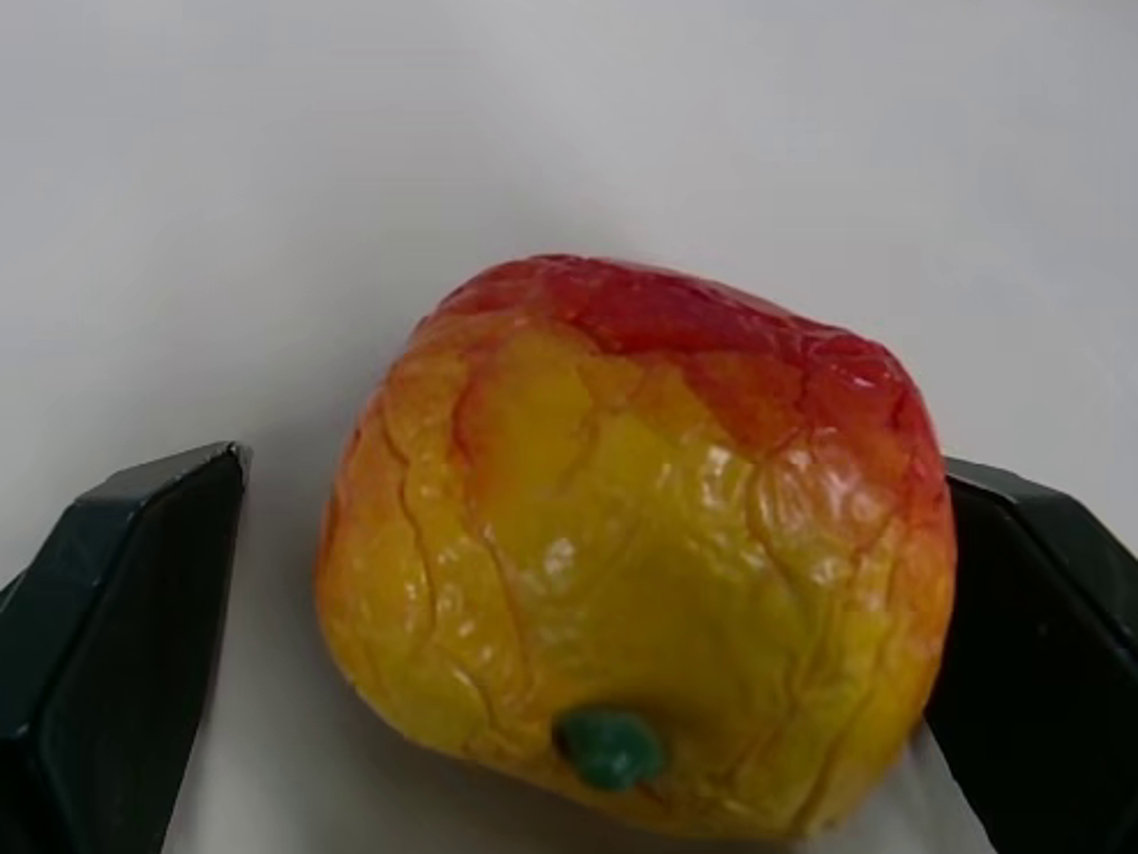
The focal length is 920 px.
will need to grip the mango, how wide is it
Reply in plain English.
The width of the mango is 4.9 centimetres.
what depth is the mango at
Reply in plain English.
Measured from the camera, the mango is 6.5 centimetres away.
